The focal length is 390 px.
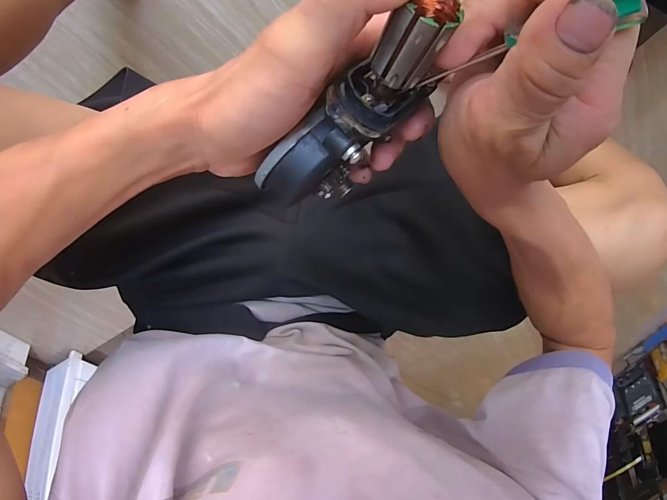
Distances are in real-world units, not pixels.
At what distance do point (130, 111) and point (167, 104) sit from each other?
1.8 cm

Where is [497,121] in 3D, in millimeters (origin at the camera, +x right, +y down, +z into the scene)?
(58, -42, 120)

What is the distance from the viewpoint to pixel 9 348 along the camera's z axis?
0.93m

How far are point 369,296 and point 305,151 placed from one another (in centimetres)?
24.2

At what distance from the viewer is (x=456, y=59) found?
0.13m

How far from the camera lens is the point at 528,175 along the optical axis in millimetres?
135

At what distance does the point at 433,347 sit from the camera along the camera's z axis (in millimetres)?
1451

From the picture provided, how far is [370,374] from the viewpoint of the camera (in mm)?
370

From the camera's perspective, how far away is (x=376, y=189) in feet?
1.23

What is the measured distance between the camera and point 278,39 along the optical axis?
0.12 m

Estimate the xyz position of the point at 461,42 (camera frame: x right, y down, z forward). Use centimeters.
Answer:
(4.9, -7.2, 12.0)

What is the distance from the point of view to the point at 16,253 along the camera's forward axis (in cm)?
14.7

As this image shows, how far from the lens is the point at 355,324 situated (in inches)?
17.59

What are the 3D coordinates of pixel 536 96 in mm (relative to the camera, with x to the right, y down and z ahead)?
(64, -44, 100)

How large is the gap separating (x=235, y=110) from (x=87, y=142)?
7.1cm
